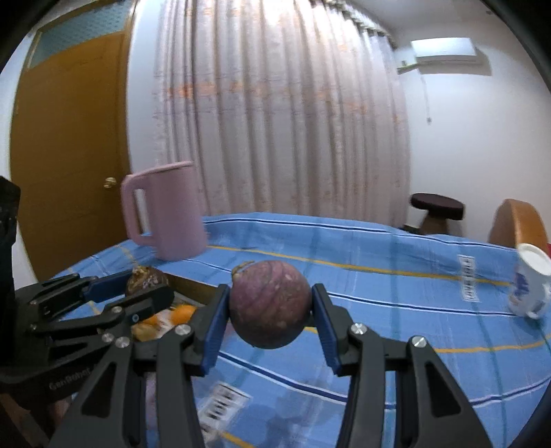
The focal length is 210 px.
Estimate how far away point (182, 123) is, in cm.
86.7
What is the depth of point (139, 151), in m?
0.88
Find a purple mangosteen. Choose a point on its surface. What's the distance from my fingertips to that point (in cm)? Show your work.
Where the fingertips would meet: pixel (270, 294), depth ≈ 12.9 cm
Purple mangosteen: pixel (270, 304), depth ≈ 9.5 cm
Ahead = object depth − fingertip depth = 9.5 − 12.9 = -3.4 cm
Right of the fingertips ≈ 0.0 cm
Down from the fingertips ≈ -0.4 cm
Total distance = √(ahead² + right² + down²) = √((-3.4)² + 0.0² + (-0.4)²) = 3.4 cm
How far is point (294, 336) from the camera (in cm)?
10.1
